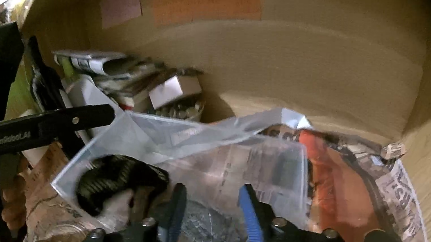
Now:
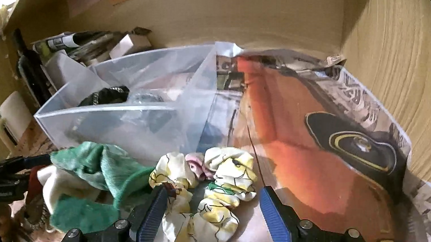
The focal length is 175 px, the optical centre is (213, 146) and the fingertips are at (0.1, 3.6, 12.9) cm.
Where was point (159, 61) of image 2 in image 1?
[215, 125]
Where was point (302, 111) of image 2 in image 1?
[361, 229]
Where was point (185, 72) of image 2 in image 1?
[245, 143]
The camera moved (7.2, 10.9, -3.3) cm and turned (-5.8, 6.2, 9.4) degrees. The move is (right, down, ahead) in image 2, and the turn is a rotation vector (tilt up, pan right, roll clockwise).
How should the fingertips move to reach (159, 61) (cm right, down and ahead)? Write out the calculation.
In image 1: (215, 125)
Lens distortion: too large to triangulate
Depth ≈ 25.9 cm
Right of the camera ≈ -9.1 cm
Down from the camera ≈ -14.3 cm
Offset = (right, down, depth) - fingertips = (-9.1, -14.3, 25.9) - (0.1, 3.6, 12.9) = (-9.2, -17.9, 13.0) cm
Between the fingers? no
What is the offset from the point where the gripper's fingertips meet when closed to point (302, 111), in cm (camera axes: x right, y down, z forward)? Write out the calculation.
In image 1: (361, 229)
Lens distortion: too large to triangulate
Depth ≈ 20.8 cm
Right of the camera ≈ 11.8 cm
Down from the camera ≈ -4.6 cm
Offset = (right, down, depth) - fingertips = (11.8, -4.6, 20.8) - (0.1, 3.6, 12.9) = (11.7, -8.2, 7.9) cm
Between the fingers? no
